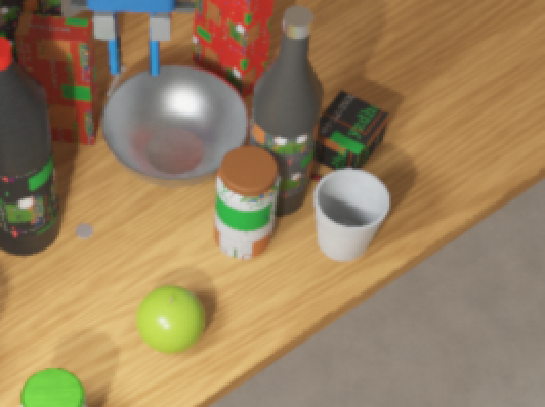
Estimate, in the real 3D scene, the distance from the box near 62,72 to the bowl near 175,125. Measure in m.
Answer: Approximately 0.19 metres
Has the box near 62,72 got more than 3 metres of space between it and the camera?
Answer: No
What is the depth value of the bowl near 175,125 (m)?
Answer: Approximately 1.60 metres
